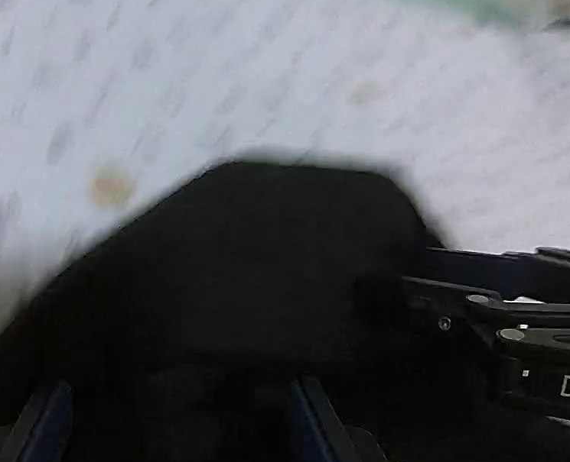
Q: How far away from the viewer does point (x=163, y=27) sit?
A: Roughly 23.8 centimeters.
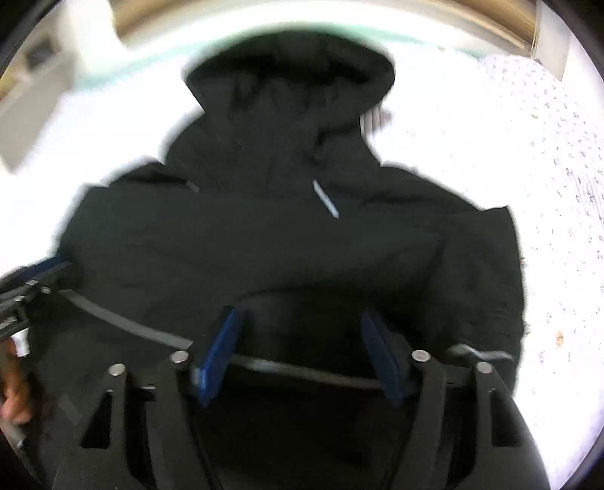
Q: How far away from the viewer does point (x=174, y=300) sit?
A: Roughly 12.9 centimeters.
